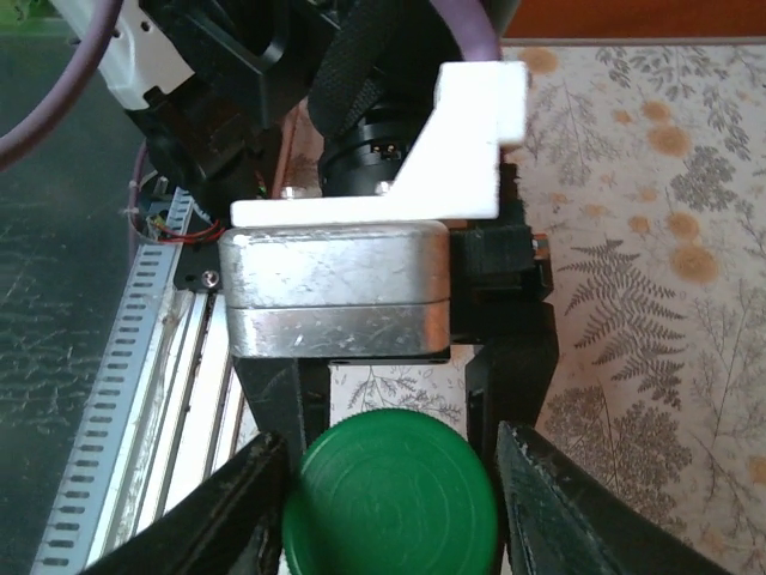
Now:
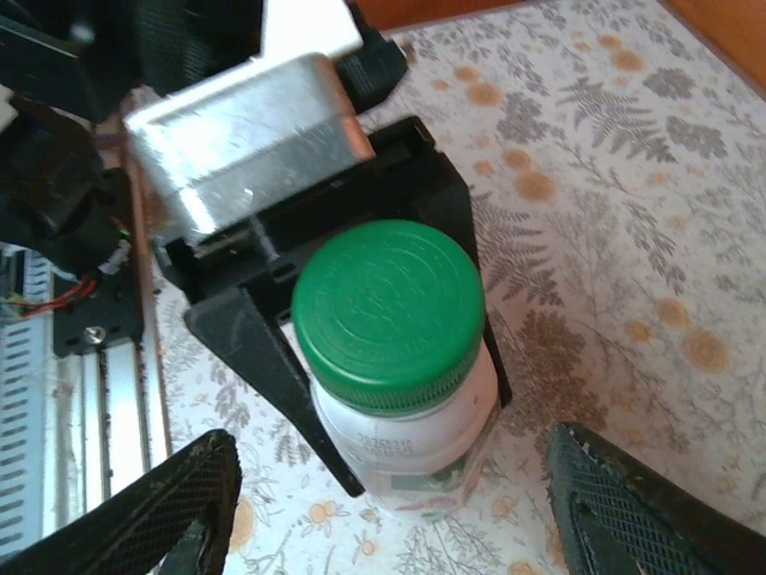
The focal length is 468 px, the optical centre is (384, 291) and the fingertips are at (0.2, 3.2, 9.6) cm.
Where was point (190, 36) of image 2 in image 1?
[368, 79]
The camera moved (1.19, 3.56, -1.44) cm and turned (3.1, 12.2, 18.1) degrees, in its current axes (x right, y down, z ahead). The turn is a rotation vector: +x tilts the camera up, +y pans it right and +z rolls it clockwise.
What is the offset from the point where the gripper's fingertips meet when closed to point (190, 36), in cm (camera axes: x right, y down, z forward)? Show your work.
Same point in image 1: (368, 79)
Lens distortion: small
Corrected for the turn = (368, 79) rotated by (-3.1, -12.2, -18.1) degrees = (205, 131)
Shift in y = 131 - 36 = 95 px
Pixels from centre = 131 - 291 = -160 px
Depth = (focal length * move down - pixels from centre * move ahead) / shift = (468 * 3.56 - (-160) * (-1.44)) / 95 = (1666.08 - 230.4) / 95 = 1435.68 / 95 = 15.1 cm
Right of the camera ≈ -6.4 cm
Down from the camera ≈ -8.3 cm
Offset = (right, down, depth) - fingertips = (-6.4, -8.3, 15.1) - (0.2, 3.2, 9.6) = (-6.6, -11.5, 5.5) cm
Between the fingers? no
